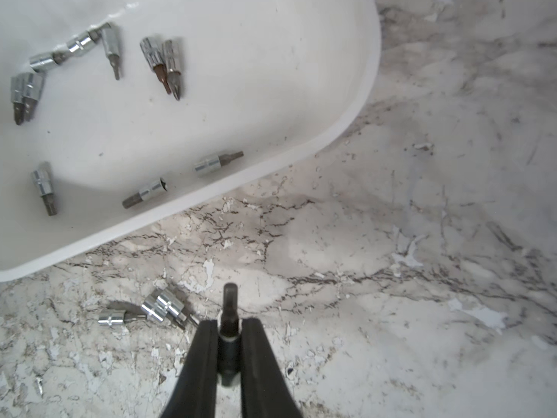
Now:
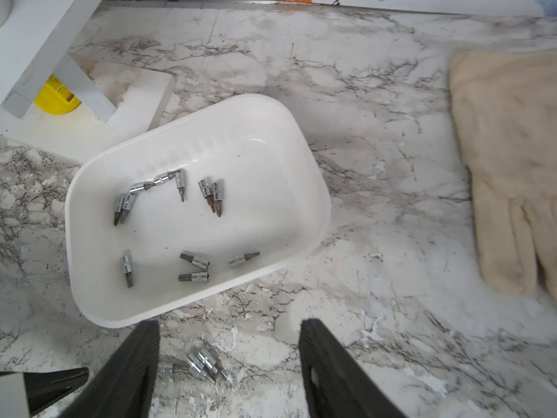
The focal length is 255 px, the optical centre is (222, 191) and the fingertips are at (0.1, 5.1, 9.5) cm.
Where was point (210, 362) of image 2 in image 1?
[176, 307]
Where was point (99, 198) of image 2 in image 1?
out of view
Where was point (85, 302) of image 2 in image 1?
out of view
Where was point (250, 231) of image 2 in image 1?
[227, 120]
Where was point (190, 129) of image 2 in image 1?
out of view
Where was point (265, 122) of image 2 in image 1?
out of view
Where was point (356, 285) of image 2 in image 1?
[389, 191]
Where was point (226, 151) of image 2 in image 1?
out of view
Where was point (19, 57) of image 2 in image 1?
out of view
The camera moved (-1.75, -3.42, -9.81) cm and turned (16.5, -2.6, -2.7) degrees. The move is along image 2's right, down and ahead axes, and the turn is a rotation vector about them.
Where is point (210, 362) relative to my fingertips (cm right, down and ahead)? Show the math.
Match in image 1: (176, 307)
Lens distortion: small, but non-square pixels can throw off triangulation
Depth by eye ≈ 24.6 cm
Right of the camera ≈ -1.1 cm
Down from the camera ≈ 15.4 cm
From the fingertips = (right, down, depth) − fingertips = (-1.1, 15.4, 24.6) − (0.1, 5.1, 9.5) = (-1.2, 10.3, 15.1) cm
Would the fingertips close on that exact spot? no
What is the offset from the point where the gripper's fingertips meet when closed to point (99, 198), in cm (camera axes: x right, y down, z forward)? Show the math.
Match in image 1: out of view, so can't triangulate
Depth by eye ≈ 29.8 cm
Right of the camera = (x − centre x) × depth ÷ focal length = (99 − 222) × 29.8 ÷ 255 = -14.4 cm
Down from the camera = (y − centre y) × depth ÷ focal length = (198 − 191) × 29.8 ÷ 255 = 0.8 cm
From the fingertips = (right, down, depth) − fingertips = (-14.4, 0.8, 29.8) − (0.1, 5.1, 9.5) = (-14.5, -4.3, 20.3) cm
Would the fingertips close on that exact spot? no
